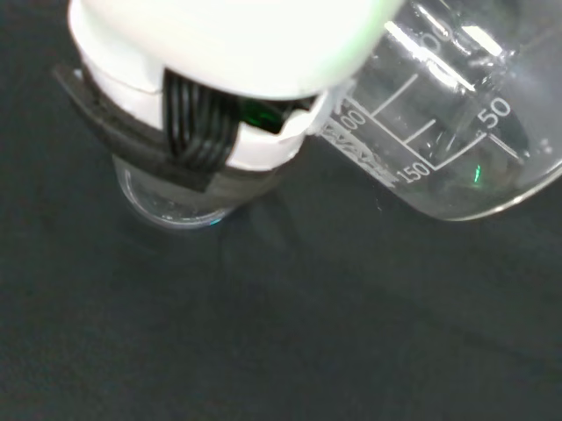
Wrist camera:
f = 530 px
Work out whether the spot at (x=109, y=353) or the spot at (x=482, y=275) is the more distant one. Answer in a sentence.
The spot at (x=482, y=275) is more distant.
